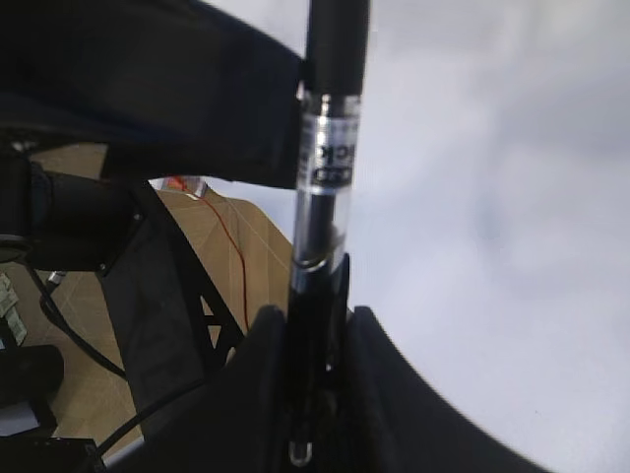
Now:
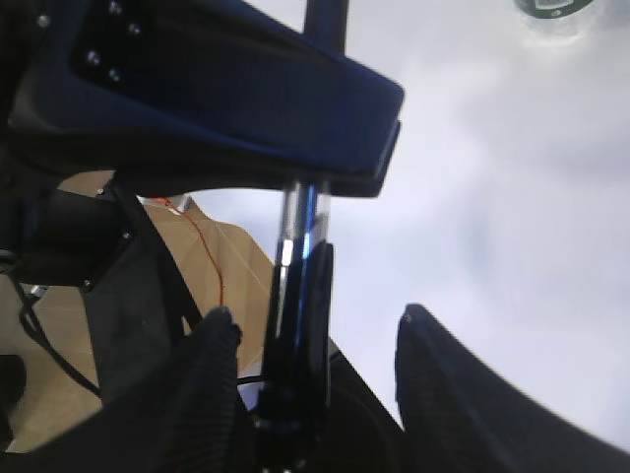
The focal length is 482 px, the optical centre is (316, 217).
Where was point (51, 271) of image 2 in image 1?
[65, 257]
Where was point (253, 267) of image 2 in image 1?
[272, 246]
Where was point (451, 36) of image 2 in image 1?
out of view
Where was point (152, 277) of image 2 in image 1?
[166, 258]
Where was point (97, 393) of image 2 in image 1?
[124, 376]
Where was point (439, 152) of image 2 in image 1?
[452, 105]
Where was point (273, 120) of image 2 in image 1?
moved
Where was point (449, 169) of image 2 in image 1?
[463, 123]
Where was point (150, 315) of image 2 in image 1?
[167, 296]
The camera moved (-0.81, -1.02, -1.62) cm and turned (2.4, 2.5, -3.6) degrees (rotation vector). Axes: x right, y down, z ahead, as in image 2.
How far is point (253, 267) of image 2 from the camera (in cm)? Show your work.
In image 1: (272, 246)
Lens distortion: small
Without the rotation = (272, 246) rotated by (-2.4, -2.5, 3.6) degrees = (248, 263)
Disparity in x = 248 - 253 = -5 px, too small to triangulate
Depth by eye ≈ 145.0 cm
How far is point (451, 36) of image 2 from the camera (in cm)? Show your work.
In image 1: out of view, so can't triangulate
Depth by eye ≈ 39.4 cm
